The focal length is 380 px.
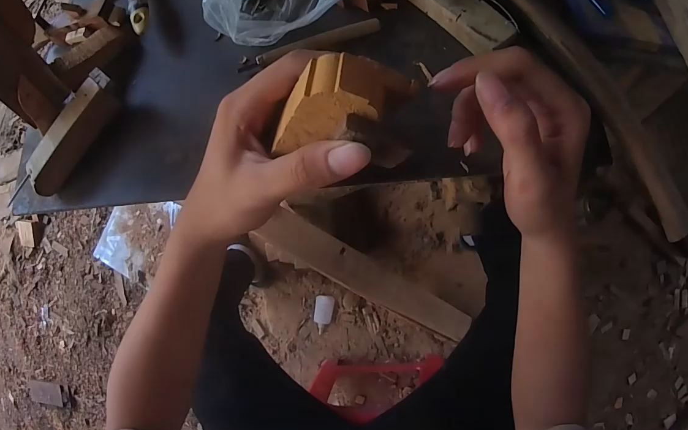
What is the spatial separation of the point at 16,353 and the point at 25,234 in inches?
21.96

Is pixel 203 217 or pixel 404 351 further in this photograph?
pixel 404 351

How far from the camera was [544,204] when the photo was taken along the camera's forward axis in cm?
18.7

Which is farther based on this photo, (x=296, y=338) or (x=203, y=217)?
(x=296, y=338)

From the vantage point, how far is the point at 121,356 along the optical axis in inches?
10.06

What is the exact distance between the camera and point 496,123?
16.3 cm

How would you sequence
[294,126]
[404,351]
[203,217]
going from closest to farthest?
1. [294,126]
2. [203,217]
3. [404,351]

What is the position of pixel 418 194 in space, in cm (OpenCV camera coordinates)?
(20.8, -5.5, 104.6)

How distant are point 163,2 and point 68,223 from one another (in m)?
1.282

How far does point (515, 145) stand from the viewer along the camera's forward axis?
0.538ft

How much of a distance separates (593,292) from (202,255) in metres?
1.118

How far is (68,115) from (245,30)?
18.2 cm

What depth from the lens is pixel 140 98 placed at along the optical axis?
0.303 m

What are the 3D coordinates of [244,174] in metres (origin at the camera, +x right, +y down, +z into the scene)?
(-0.053, -0.022, 0.197)

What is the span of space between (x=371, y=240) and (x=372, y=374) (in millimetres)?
380

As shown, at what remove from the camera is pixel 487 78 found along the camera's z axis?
156 millimetres

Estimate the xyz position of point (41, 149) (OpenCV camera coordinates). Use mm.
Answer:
(-277, -59, 263)

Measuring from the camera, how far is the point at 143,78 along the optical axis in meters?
0.308

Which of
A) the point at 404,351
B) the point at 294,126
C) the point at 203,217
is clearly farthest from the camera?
the point at 404,351

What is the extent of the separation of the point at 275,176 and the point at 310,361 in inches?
38.27

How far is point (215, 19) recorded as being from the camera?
27.3 centimetres

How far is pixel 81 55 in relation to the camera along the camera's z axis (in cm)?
28.5
